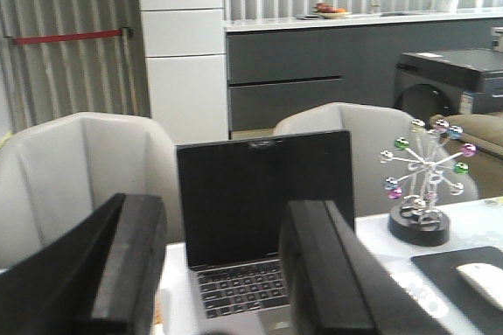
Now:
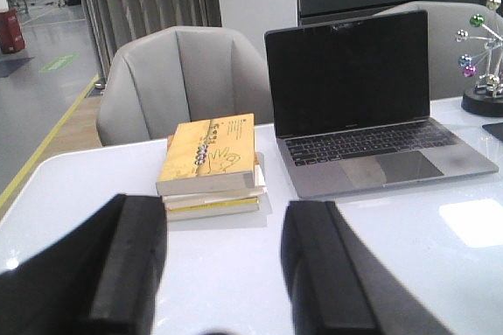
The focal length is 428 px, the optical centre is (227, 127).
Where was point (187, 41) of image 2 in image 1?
[95, 131]
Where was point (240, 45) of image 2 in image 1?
[155, 137]
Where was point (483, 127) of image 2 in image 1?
[412, 259]
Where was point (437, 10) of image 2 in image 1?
[360, 117]
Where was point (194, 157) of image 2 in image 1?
hidden
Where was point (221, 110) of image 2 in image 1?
hidden
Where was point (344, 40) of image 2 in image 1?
[265, 159]
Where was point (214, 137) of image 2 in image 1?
hidden
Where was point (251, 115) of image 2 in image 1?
hidden
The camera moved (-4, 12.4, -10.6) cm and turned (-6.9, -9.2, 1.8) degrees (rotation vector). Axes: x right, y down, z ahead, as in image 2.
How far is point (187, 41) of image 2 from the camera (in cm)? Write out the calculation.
In image 1: (95, 131)
Lens distortion: small
With the camera's turn undone = (95, 131) rotated by (6.9, 9.2, -1.8) degrees = (166, 83)
Parallax in y = 83 - 41 = 42 px
Pixels from centre = 83 - 127 = -44 px
Depth = (focal length * move down - pixels from centre * move ahead) / parallax = (428 * 12.4 - (-44) * (-10.6)) / 42 = (5307.2 - 466.4) / 42 = 4840.8 / 42 = 115.3 cm
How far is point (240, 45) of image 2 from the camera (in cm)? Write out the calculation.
In image 1: (155, 137)
Lens distortion: small
With the camera's turn undone = (155, 137) rotated by (6.9, 9.2, -1.8) degrees = (224, 87)
Parallax in y = 87 - 45 = 42 px
Pixels from centre = 87 - 127 = -40 px
Depth = (focal length * move down - pixels from centre * move ahead) / parallax = (428 * 12.4 - (-40) * (-10.6)) / 42 = (5307.2 - 424) / 42 = 4883.2 / 42 = 116.3 cm
